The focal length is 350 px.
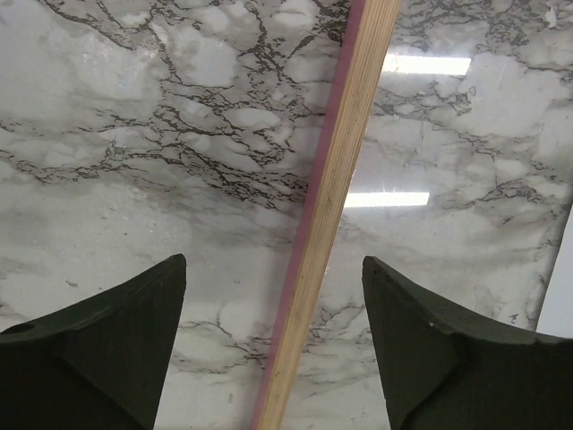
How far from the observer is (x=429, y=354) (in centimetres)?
7.9

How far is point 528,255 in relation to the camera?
0.776 ft

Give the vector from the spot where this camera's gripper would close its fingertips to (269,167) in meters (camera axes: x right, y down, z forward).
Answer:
(-0.004, -0.046, 0.035)

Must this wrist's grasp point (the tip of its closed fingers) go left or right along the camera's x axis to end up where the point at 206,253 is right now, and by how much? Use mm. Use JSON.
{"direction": "left", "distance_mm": 40}

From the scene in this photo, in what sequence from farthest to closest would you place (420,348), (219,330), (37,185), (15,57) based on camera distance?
(219,330)
(37,185)
(15,57)
(420,348)

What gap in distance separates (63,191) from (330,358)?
0.194 m

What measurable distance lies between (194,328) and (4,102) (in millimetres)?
151

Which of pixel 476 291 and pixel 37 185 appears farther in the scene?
pixel 476 291

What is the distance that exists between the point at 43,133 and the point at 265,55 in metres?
0.109

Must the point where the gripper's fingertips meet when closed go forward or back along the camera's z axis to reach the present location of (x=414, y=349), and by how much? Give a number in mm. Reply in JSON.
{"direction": "back", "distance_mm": 61}

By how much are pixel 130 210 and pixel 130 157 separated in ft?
0.093

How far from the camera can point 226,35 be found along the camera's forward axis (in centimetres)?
15.7

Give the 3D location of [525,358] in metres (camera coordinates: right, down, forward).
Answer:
(0.032, 0.019, 0.047)

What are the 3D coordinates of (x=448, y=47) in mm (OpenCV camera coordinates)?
(80, -87, 175)

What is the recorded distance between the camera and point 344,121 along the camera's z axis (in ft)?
0.529

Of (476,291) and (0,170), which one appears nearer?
(0,170)

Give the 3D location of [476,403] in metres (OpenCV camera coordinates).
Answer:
(0.033, 0.033, 0.062)

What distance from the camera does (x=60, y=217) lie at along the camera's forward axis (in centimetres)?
17.7

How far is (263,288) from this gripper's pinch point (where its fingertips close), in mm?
69

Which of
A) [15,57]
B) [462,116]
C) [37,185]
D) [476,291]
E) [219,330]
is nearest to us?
[15,57]

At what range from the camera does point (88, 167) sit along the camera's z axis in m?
0.170

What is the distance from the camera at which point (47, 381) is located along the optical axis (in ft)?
0.207

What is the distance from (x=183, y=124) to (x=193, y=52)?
0.033 m

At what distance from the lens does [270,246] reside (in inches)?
8.00

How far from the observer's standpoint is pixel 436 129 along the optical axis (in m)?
0.191

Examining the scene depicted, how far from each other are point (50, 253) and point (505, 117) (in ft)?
0.848

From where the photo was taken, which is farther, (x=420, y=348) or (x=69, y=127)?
(x=69, y=127)
